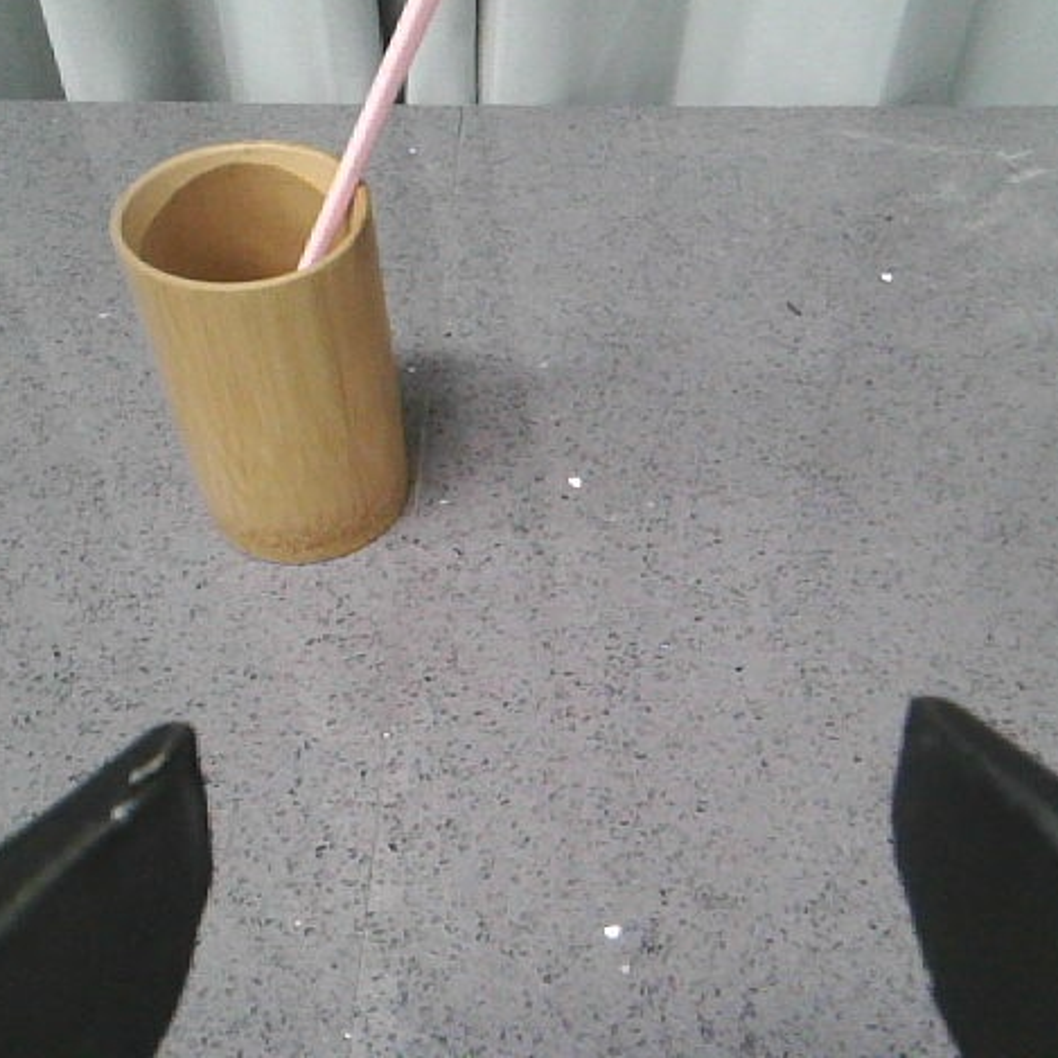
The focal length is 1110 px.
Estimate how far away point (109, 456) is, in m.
0.447
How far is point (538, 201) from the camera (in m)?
0.576
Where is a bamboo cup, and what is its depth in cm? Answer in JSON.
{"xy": [271, 353], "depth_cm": 33.2}
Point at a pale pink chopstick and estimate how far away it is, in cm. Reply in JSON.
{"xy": [418, 21], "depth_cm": 32.2}
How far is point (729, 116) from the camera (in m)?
0.637
